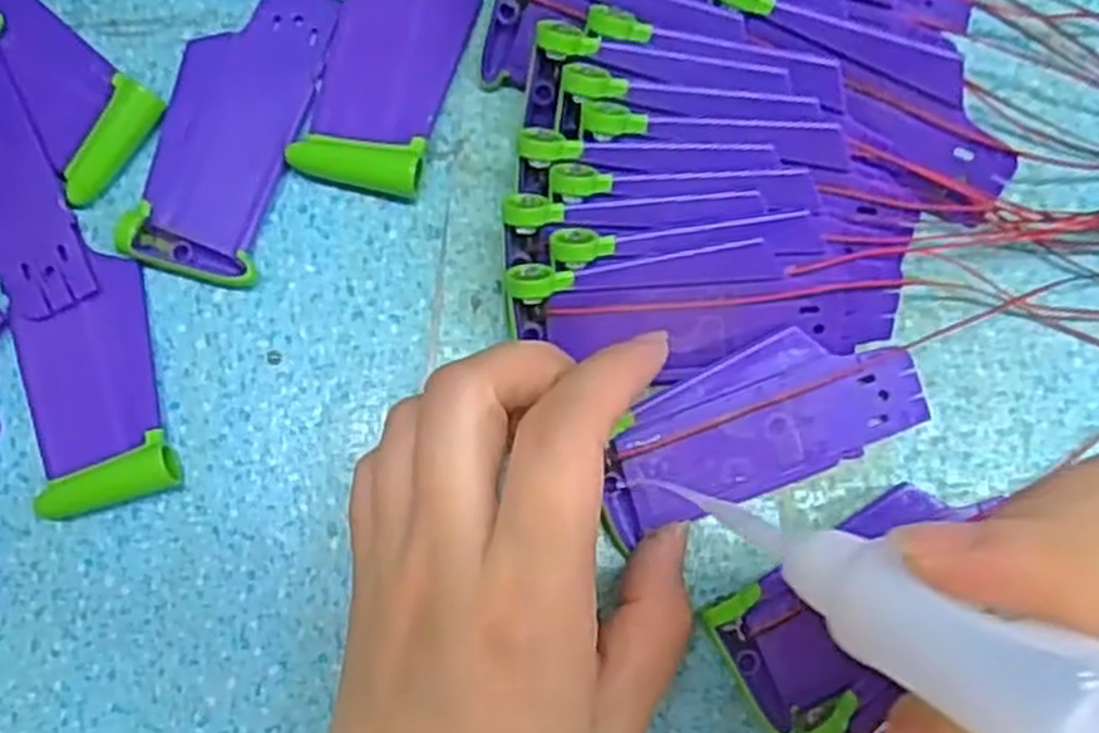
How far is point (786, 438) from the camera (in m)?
0.248
